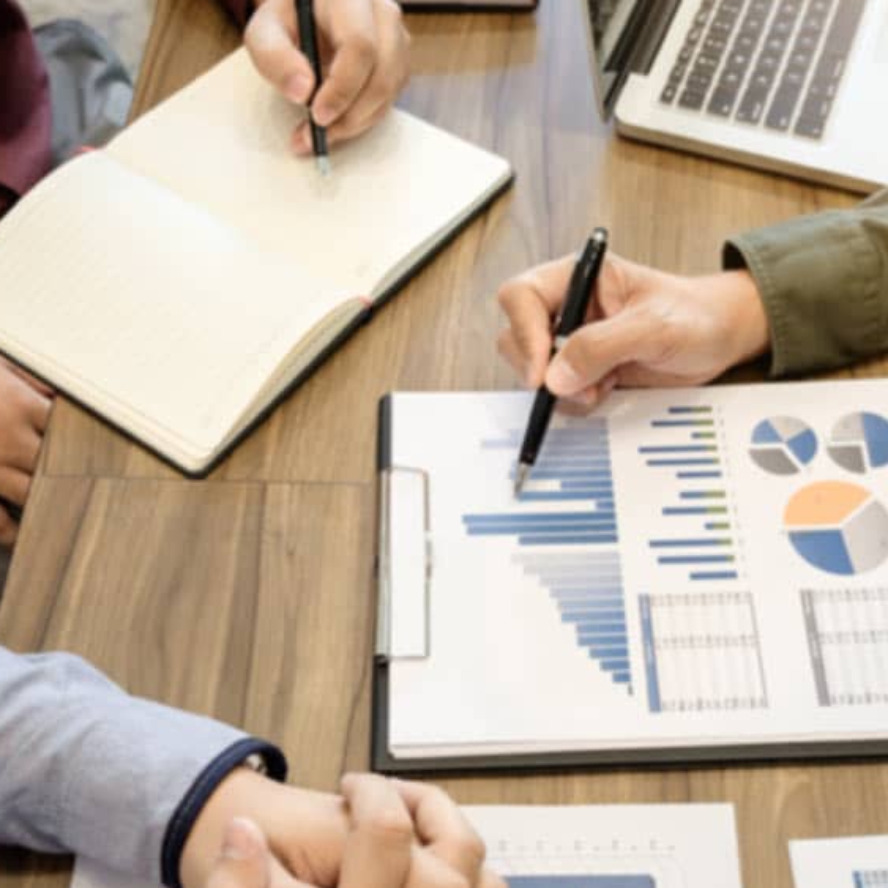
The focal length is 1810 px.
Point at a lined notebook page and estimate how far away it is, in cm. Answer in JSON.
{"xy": [294, 194], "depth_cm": 94.4}
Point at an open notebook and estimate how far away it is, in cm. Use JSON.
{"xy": [210, 261], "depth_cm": 90.8}
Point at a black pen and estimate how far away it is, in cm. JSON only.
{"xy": [306, 22], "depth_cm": 93.9}
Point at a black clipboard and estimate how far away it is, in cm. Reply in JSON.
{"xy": [757, 753], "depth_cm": 78.3}
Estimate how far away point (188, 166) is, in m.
0.953
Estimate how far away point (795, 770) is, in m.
0.783
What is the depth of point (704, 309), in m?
0.879
